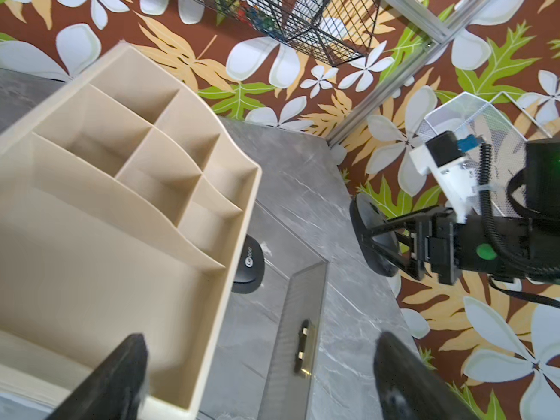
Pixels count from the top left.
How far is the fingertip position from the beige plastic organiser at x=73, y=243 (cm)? around 15.5 centimeters
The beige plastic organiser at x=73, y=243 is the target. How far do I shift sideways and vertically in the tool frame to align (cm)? 12.2 centimeters left and 2.8 centimeters down
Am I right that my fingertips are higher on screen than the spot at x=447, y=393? yes
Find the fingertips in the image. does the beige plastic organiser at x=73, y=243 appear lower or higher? higher
